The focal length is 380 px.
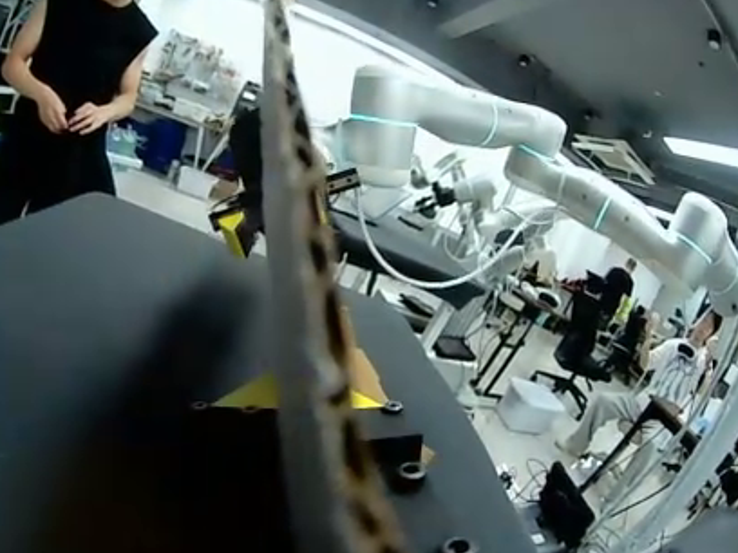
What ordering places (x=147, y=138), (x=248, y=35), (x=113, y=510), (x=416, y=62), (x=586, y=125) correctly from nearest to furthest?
(x=113, y=510) → (x=147, y=138) → (x=248, y=35) → (x=416, y=62) → (x=586, y=125)

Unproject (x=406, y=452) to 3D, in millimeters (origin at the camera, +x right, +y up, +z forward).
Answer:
(8, -31, 63)

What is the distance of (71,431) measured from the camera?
0.19 m

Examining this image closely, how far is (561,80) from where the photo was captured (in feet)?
14.16

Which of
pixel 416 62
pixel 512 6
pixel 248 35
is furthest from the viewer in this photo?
pixel 416 62

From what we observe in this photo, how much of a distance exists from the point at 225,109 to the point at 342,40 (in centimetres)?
176.2

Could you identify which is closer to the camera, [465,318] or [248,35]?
[465,318]

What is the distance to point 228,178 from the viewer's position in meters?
4.06

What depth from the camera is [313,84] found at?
14.135 ft

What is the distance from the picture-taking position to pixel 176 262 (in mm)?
511

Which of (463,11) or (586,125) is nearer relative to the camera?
(463,11)

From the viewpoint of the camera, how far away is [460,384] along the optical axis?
2.03 meters

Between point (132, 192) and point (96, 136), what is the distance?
2404 millimetres

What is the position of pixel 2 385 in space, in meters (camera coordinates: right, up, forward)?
(-0.258, -0.094, 0.174)

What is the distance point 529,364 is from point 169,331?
13.066 feet

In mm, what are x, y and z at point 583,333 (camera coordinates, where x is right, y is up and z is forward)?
(1790, -510, 2791)

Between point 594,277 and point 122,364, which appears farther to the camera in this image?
point 594,277

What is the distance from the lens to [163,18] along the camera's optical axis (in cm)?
350.6

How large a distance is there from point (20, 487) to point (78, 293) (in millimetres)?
249

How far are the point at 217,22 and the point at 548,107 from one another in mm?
4686

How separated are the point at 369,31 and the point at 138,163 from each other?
3112 mm

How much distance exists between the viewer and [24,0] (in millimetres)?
1456

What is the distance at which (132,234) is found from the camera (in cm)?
51.4
